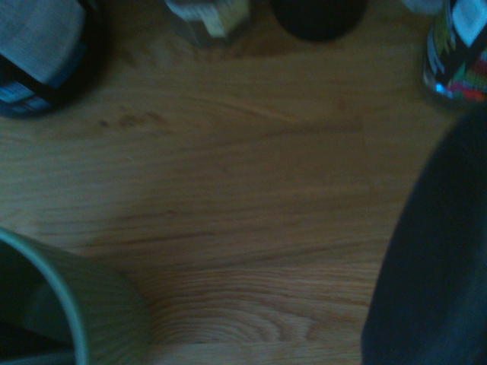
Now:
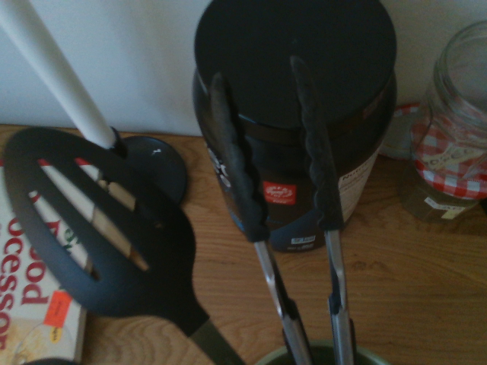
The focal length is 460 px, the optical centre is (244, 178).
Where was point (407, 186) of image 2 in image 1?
out of view
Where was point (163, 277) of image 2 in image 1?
out of view
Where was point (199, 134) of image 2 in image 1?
out of view
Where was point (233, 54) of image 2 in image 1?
out of view
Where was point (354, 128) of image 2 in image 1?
out of view
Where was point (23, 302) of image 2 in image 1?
out of view
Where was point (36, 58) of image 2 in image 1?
out of view
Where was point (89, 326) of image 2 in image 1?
out of view
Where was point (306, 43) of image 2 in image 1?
out of view
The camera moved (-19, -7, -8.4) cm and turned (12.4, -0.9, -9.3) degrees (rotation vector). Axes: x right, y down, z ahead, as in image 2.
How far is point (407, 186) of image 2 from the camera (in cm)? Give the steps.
Match in image 1: out of view, so can't triangulate
Estimated depth: about 40.8 cm
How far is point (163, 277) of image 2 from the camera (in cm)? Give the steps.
Match in image 1: out of view, so can't triangulate
Estimated depth: about 19.4 cm
